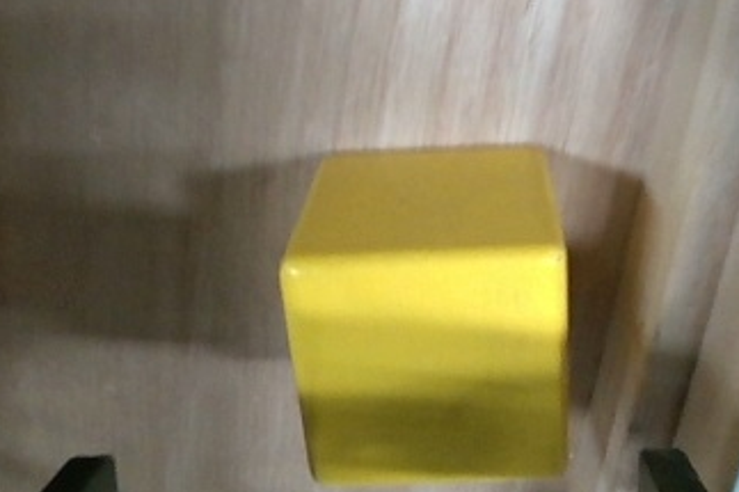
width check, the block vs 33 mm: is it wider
yes
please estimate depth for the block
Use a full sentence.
From the viewpoint of this photo, the block is 150 mm away.
